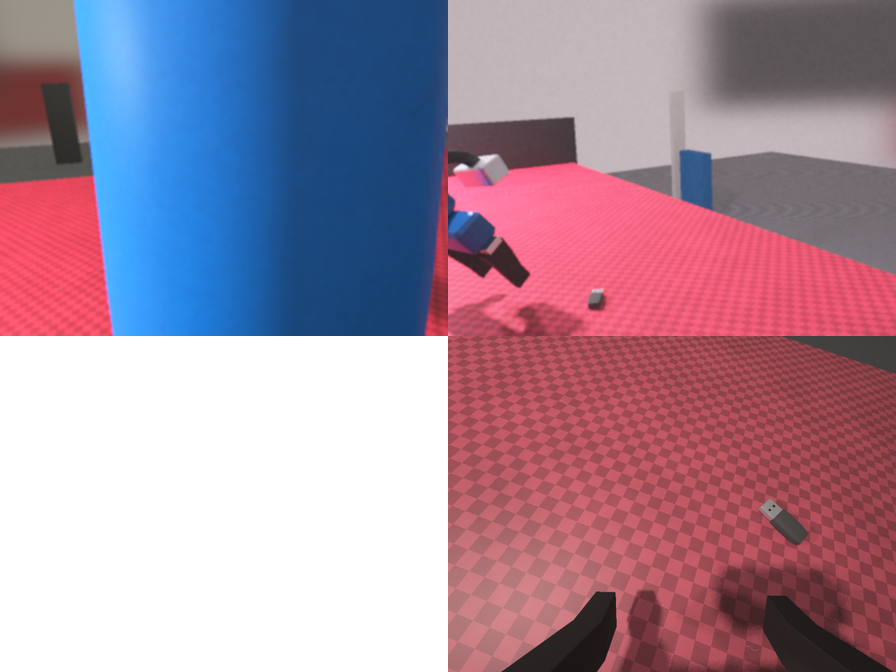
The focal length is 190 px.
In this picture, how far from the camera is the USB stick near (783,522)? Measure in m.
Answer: 0.136 m
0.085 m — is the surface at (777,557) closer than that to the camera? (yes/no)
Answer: no
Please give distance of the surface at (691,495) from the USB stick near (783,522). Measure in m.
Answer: 0.067 m
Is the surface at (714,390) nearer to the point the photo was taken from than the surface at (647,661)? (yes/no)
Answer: no
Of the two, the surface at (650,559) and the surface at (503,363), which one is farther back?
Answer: the surface at (503,363)
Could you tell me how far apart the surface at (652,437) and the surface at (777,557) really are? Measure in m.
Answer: 0.133 m
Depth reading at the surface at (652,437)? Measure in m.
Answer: 0.166 m
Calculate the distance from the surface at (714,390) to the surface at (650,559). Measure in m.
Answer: 0.186 m
